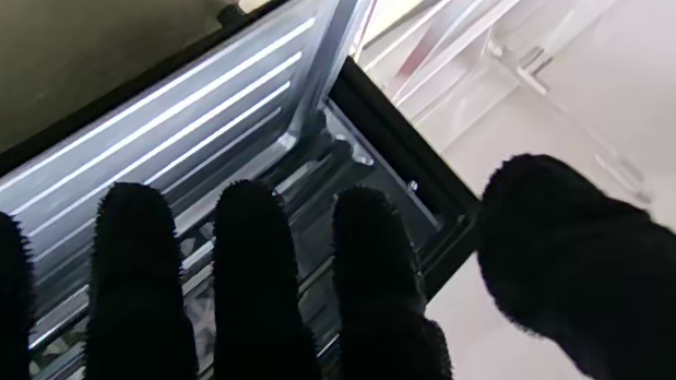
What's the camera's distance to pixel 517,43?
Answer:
84.3cm.
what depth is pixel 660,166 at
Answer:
The camera is 83.5cm from pixel 660,166.
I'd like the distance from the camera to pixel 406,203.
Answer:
33.0cm, roughly.
